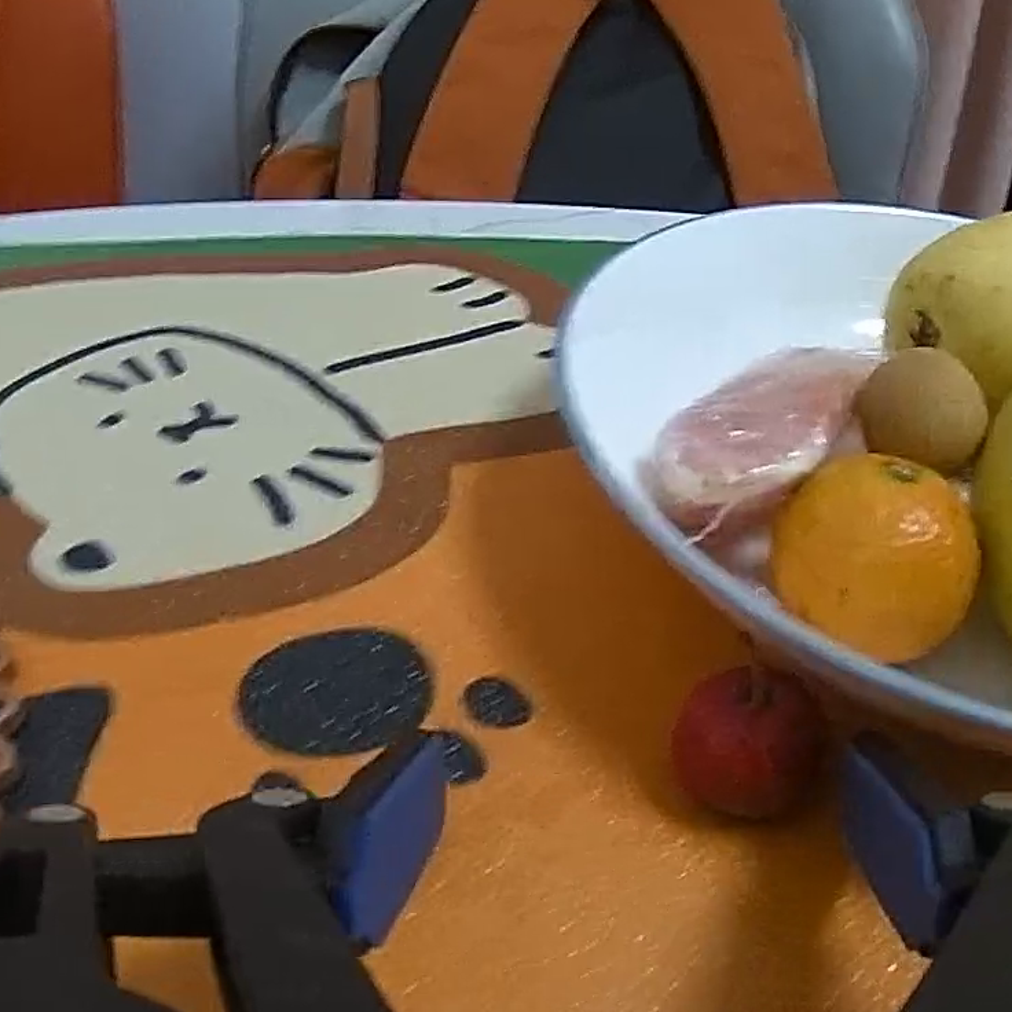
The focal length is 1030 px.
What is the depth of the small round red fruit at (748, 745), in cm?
16.9
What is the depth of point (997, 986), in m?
0.067
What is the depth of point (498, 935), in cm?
14.5
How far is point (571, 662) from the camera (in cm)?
19.2
